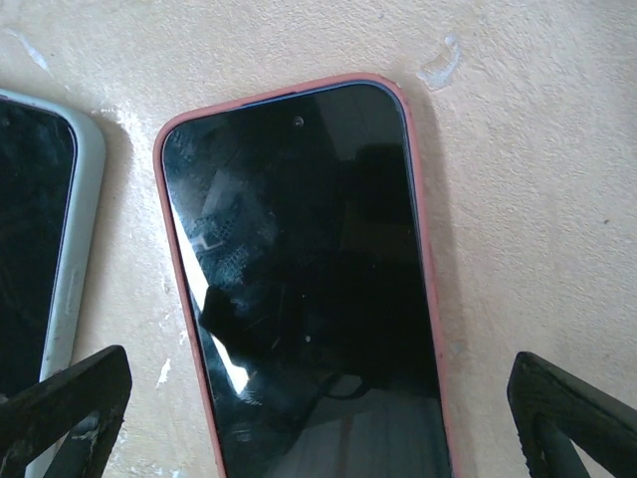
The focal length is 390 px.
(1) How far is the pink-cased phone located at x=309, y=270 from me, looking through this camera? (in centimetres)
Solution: That's 11.7 centimetres.
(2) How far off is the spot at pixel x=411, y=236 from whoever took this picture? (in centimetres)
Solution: It's 11.0 centimetres away.
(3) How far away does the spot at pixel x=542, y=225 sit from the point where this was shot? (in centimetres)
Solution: I'd say 11.1 centimetres.
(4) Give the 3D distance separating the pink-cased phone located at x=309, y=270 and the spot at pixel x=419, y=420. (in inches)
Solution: It's about 2.2 inches.
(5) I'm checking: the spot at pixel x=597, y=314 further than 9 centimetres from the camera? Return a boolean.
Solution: true
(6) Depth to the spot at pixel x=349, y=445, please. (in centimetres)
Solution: Somewhere near 12.1 centimetres.
